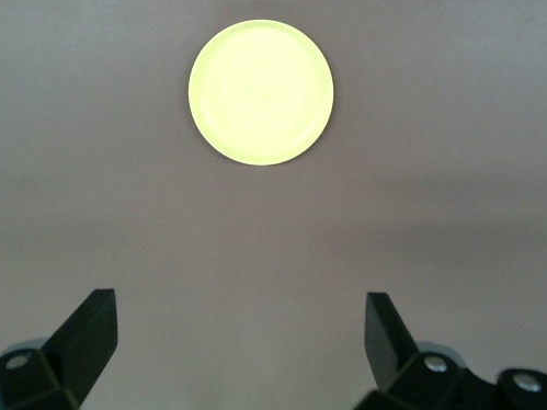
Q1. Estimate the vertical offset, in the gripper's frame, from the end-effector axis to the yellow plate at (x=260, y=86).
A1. 9.5 centimetres up

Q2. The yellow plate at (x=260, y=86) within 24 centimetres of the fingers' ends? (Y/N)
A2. N

